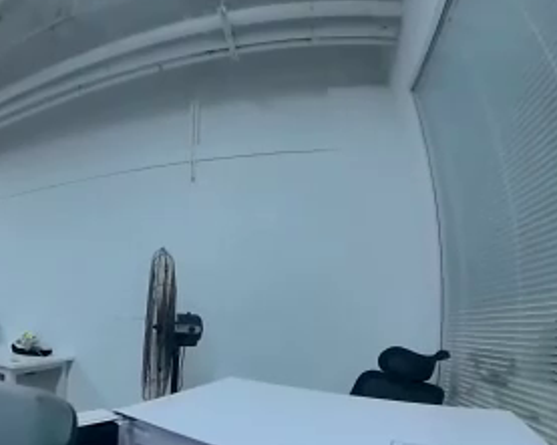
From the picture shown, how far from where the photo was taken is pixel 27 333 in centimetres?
159.8

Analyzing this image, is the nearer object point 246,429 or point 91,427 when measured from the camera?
point 91,427

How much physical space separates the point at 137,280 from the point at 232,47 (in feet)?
5.266

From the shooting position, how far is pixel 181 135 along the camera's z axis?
2.127m

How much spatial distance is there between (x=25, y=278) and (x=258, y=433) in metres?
2.478

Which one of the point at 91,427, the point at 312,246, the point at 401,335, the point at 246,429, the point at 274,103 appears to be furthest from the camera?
the point at 274,103

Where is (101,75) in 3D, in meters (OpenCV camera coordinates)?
(-1.091, -1.072, 1.812)

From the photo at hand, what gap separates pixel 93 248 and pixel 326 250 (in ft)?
5.050

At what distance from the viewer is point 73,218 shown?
1.936 metres

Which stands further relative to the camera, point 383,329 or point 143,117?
point 143,117

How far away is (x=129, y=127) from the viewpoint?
2176mm

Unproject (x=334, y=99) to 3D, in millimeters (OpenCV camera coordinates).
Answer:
(401, -818, 2179)

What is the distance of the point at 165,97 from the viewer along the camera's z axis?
7.380 ft

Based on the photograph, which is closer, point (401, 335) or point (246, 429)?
point (246, 429)

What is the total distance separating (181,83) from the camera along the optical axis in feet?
7.500

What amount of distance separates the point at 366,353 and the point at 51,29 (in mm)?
3176

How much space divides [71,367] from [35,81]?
2123mm

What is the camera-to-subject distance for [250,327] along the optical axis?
5.489 ft

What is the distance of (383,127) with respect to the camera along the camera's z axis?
81.09 inches

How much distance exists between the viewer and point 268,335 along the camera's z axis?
5.420 ft

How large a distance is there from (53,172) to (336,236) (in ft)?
7.228

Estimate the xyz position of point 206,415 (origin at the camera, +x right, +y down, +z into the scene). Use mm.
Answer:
(-63, 200, 272)

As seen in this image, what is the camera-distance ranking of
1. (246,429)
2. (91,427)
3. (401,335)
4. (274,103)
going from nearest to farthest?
(91,427)
(246,429)
(401,335)
(274,103)
